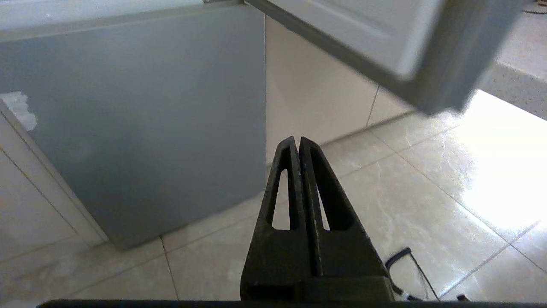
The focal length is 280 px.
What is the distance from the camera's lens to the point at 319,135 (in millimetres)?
1380

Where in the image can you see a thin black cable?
(400,256)

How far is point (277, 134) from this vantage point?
1205 millimetres
